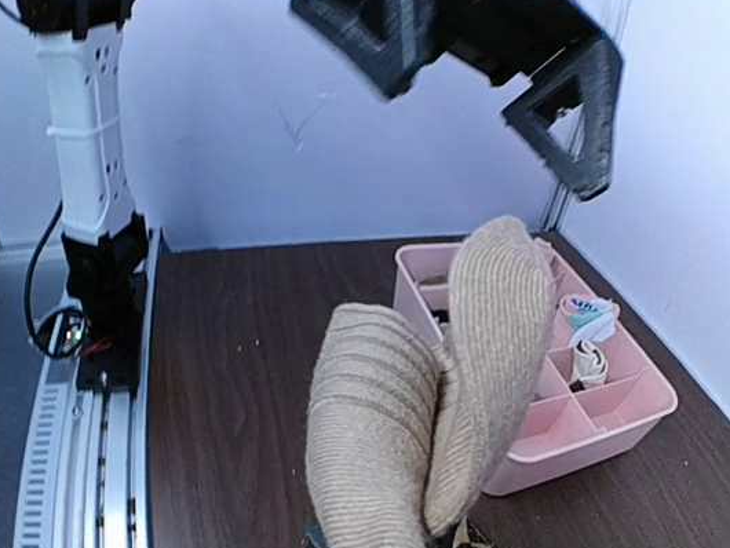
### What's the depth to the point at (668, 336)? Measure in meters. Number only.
0.627

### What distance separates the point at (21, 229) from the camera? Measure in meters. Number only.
0.590

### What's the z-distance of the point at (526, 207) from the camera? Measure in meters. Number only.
0.853

